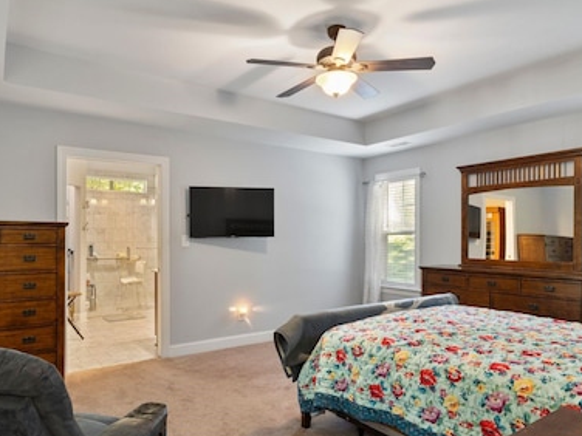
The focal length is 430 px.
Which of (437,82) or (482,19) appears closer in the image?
(482,19)

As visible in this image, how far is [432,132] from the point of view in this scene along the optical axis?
4763 millimetres

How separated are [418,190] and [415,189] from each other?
0.06 metres

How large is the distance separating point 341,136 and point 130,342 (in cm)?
355

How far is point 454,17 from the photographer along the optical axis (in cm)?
300

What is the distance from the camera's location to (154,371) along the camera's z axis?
3896 millimetres

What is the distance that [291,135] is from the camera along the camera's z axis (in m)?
4.83

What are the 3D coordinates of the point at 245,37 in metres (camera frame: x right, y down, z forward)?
(-0.34, -1.30, 3.20)

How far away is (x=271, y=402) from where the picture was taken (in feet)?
10.5

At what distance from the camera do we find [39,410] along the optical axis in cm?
103

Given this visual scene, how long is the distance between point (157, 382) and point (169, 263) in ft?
4.25

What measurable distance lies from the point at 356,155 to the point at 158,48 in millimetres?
3300

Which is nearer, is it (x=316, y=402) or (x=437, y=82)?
(x=316, y=402)

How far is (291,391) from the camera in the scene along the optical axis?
11.2 feet

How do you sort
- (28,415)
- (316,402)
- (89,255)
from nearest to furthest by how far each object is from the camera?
(28,415), (316,402), (89,255)

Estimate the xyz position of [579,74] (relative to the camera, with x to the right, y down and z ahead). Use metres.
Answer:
(2.25, -1.11, 3.61)

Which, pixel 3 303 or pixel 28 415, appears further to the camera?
pixel 3 303

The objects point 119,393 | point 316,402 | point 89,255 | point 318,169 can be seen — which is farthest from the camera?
point 89,255

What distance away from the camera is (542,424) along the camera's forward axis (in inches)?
45.5

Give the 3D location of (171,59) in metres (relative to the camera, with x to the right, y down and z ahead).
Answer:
(-0.99, -1.28, 3.53)

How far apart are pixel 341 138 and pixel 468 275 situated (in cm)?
208

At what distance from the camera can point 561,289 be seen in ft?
12.4

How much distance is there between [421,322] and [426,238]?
2746 mm
